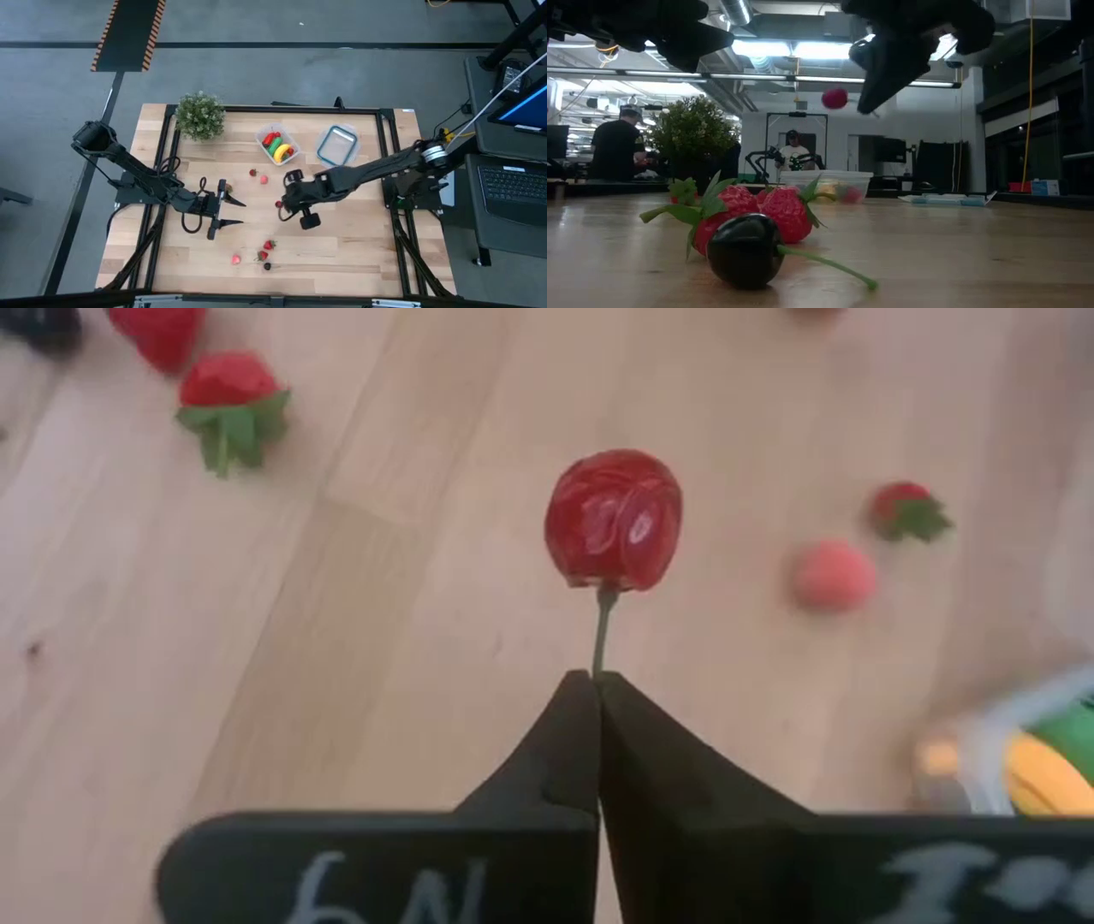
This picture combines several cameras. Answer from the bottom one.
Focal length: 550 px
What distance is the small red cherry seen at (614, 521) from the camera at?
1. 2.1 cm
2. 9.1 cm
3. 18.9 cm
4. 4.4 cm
2
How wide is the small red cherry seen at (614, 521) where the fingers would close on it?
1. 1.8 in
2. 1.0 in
2
